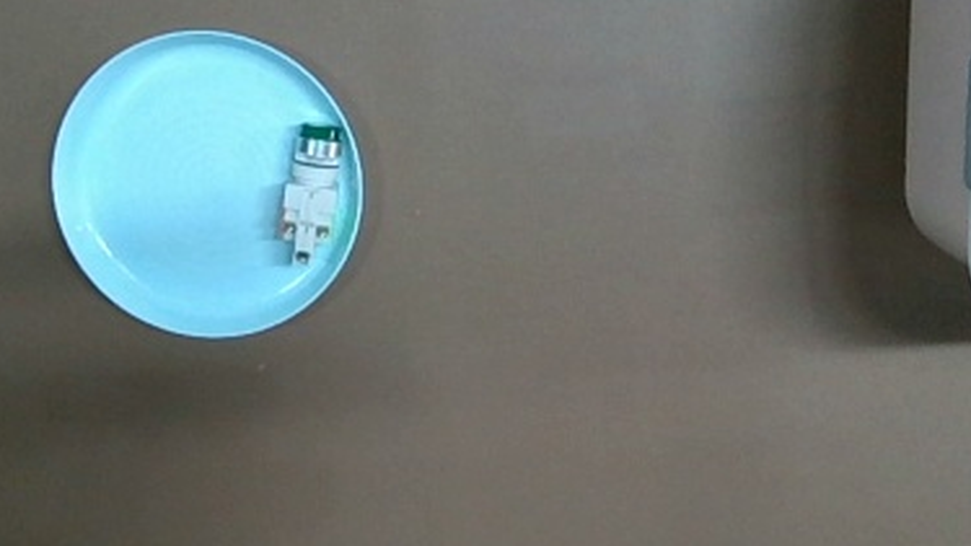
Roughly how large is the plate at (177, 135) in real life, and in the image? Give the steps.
True span: about 18.5 cm
Opposite edges: (53, 185), (361, 185)
Apparent span = 361 - 53 = 308 px
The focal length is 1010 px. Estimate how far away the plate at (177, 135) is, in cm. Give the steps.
Depth = focal length * true span / apparent span = 1010 * 18.5 / 308 = 60.7 cm
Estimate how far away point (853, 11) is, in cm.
58.0
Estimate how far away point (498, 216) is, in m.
0.612
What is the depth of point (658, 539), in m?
0.657
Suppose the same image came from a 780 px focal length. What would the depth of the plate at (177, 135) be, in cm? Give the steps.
Depth = focal length * true span / apparent span = 780 * 18.5 / 308 = 46.9 cm
